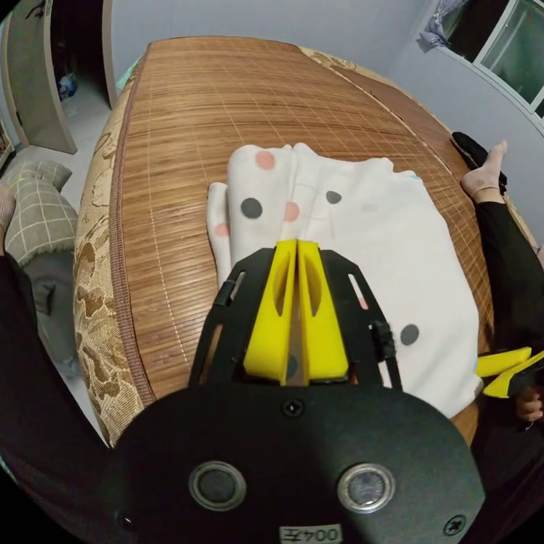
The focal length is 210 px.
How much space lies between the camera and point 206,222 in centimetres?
23.4

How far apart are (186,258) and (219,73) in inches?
24.29

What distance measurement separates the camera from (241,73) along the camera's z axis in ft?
1.499

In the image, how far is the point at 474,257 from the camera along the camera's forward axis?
13.86 inches

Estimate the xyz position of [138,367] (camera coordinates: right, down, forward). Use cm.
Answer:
(-12.6, 9.2, 16.2)

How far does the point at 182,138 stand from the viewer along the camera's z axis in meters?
0.283

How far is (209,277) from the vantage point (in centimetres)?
21.2

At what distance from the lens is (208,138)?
29.6 cm

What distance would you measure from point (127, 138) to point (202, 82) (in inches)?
11.90

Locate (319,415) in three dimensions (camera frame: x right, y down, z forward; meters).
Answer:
(0.012, 0.040, 0.048)

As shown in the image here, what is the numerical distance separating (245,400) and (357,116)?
708 millimetres

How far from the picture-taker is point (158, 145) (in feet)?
0.874

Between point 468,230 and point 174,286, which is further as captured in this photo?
point 468,230

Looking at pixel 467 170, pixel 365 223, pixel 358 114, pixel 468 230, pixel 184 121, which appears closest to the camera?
pixel 365 223

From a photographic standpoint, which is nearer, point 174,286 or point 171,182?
point 174,286

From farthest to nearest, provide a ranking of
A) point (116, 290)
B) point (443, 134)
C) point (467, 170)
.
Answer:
point (443, 134) → point (467, 170) → point (116, 290)

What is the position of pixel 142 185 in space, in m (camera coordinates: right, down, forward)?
(-0.179, -0.111, 0.233)

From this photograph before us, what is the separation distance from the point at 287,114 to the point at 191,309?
17.81 inches

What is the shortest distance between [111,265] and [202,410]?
0.704 ft

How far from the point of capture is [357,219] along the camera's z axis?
24.1 centimetres

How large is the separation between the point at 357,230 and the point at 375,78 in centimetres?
165.4

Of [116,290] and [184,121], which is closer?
[116,290]

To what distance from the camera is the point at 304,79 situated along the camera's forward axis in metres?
0.537
